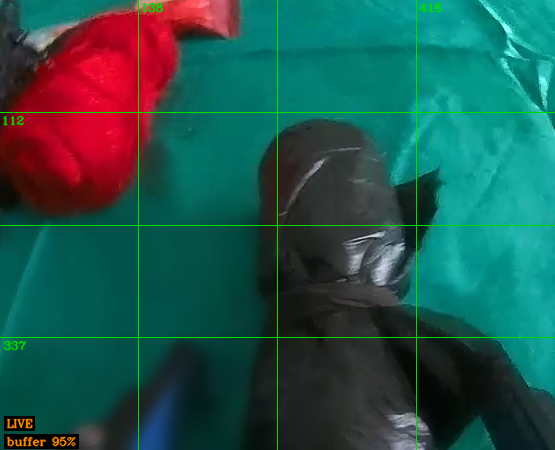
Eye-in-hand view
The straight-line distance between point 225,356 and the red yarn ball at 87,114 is 10 centimetres.
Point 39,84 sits 14 centimetres from the camera.
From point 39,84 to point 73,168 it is 4 centimetres.
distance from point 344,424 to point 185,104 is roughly 18 centimetres
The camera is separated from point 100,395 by 12 centimetres.
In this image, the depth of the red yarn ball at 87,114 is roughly 14 centimetres.
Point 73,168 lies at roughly 14 centimetres from the camera.
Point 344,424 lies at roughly 8 centimetres from the camera.
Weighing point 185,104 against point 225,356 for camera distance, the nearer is point 225,356.
